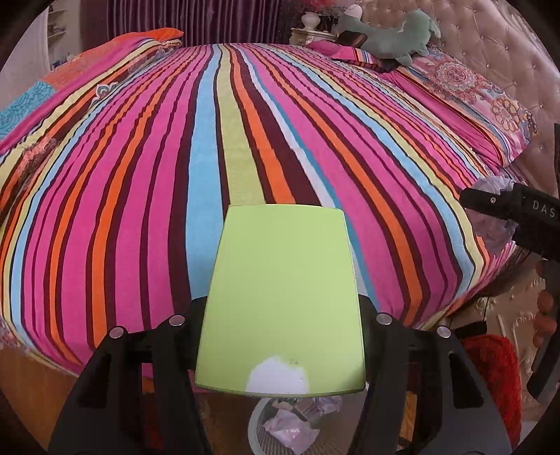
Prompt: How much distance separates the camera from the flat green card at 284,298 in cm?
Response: 7.9 centimetres

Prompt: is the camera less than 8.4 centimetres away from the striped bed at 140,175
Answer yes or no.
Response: no

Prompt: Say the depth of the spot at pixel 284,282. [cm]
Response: 8.3 centimetres

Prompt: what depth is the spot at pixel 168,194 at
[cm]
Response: 17.4 centimetres

